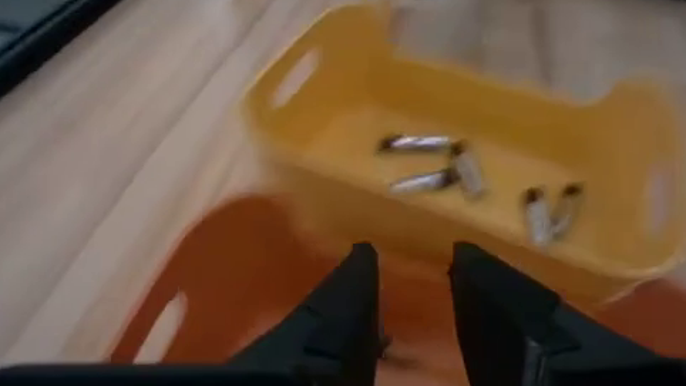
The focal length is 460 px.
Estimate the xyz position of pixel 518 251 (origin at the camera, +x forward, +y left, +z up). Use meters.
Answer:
(0.180, -0.070, -0.023)

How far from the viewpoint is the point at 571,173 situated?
0.294 metres

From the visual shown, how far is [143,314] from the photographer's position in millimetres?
158

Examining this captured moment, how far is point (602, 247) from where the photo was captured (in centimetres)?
25.4

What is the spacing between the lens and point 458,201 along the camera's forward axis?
0.283 m

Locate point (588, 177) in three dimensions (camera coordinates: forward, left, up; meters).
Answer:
(0.285, -0.156, 0.010)

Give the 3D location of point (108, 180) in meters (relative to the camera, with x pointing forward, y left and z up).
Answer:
(0.294, 0.146, 0.008)

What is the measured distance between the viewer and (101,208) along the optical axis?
280mm

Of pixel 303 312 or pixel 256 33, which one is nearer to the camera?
pixel 303 312

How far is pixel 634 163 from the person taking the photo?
25.1 centimetres

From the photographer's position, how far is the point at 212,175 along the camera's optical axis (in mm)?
298

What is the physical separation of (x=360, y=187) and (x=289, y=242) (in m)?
0.040

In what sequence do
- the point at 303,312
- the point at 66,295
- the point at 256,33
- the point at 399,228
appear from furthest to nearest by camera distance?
the point at 256,33 > the point at 66,295 > the point at 399,228 > the point at 303,312

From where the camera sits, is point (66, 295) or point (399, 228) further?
point (66, 295)

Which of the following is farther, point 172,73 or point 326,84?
point 172,73

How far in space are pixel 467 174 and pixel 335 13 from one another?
13.0cm

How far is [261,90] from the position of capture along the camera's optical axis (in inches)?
9.36

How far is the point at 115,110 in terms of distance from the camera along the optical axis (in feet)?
1.103

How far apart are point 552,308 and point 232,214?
0.460 feet

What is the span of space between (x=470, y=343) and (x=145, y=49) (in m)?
0.382

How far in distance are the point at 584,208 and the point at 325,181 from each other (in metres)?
0.175

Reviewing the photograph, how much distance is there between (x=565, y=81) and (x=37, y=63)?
16.58 inches

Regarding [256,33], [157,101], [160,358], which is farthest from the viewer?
[256,33]
